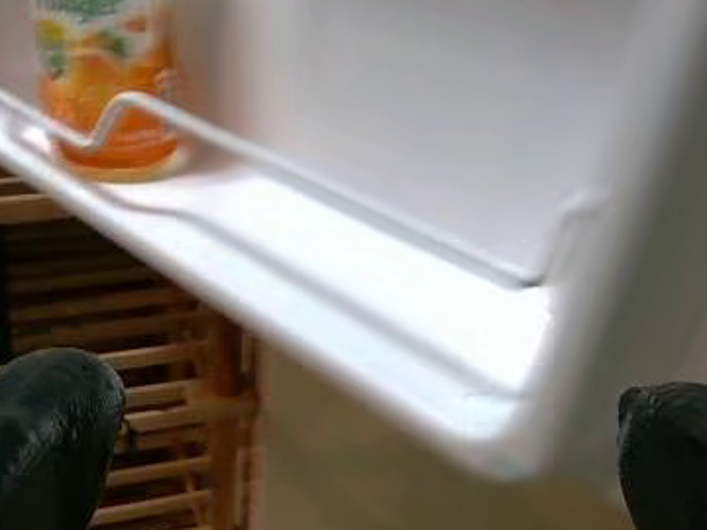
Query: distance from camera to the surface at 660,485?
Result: 4 in.
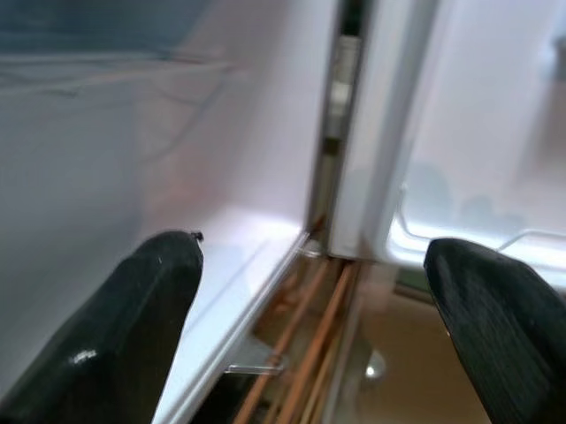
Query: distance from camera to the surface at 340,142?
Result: 16 in.
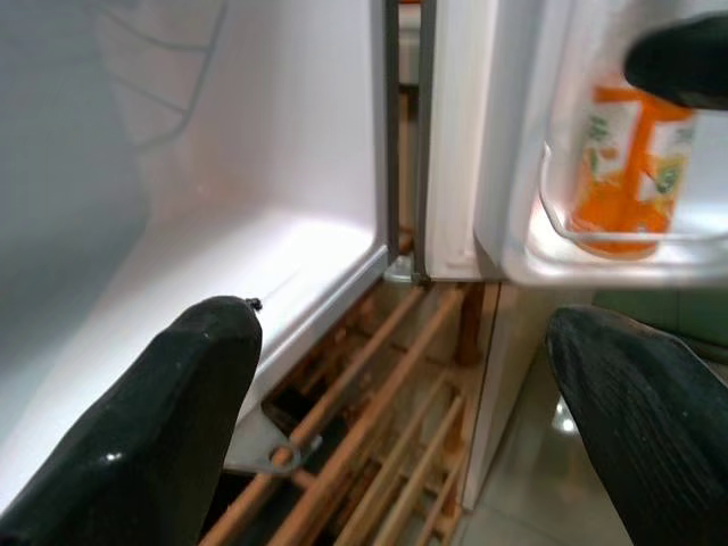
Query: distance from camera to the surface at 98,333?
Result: 12 in.
